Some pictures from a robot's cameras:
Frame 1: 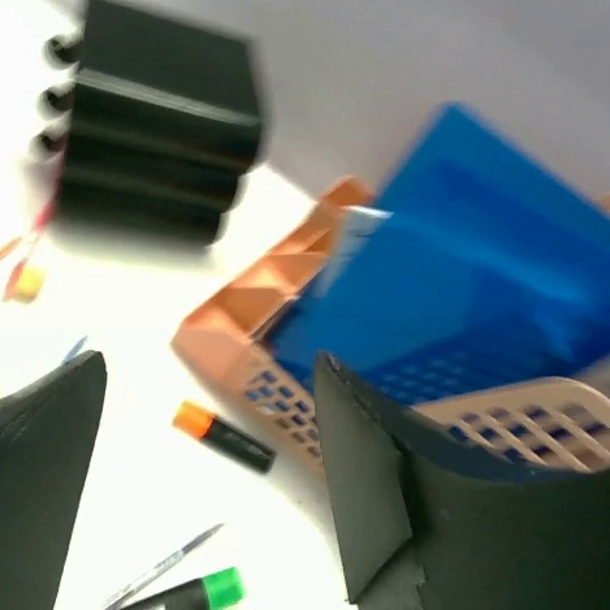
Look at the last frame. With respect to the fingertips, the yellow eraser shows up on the left side of the frame.
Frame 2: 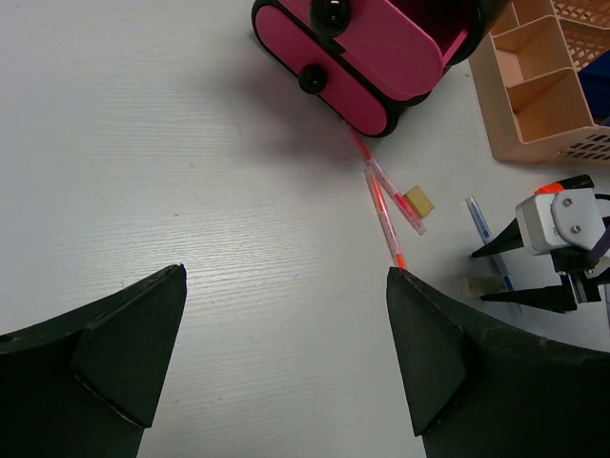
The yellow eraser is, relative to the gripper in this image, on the right.
